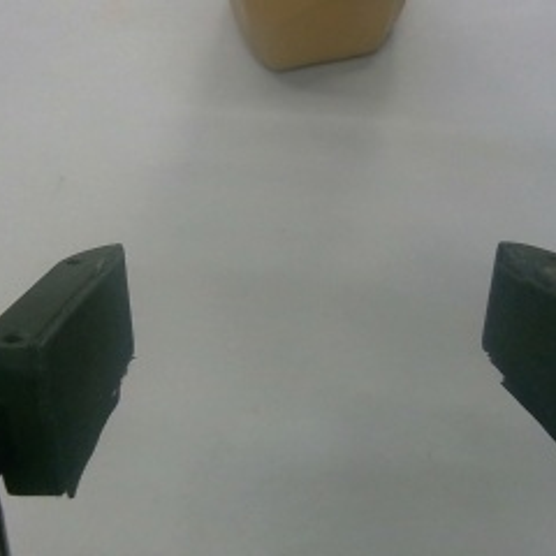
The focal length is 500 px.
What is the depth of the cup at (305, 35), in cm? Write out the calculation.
Physical size ≈ 5.7 cm
Edges: (242, 35), (388, 35)
Apparent size = 388 - 242 = 146 px
Depth = focal length × physical size / apparent size = 500 × 5.7 / 146 = 19.5 cm
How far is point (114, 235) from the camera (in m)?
0.181
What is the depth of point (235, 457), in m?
0.146
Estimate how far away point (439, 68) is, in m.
0.200
